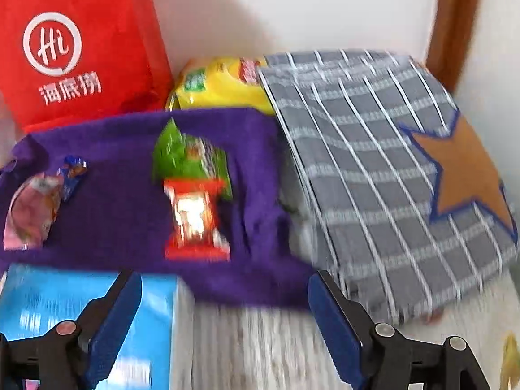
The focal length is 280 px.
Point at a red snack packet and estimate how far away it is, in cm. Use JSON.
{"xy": [197, 239], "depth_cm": 22.2}
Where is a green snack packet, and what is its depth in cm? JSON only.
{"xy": [179, 156], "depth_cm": 24.6}
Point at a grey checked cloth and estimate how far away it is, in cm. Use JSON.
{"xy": [342, 107], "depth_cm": 29.6}
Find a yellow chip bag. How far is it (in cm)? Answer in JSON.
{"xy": [222, 81], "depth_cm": 32.9}
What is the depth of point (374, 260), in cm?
17.7
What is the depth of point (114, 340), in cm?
7.8
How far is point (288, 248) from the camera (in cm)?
20.5
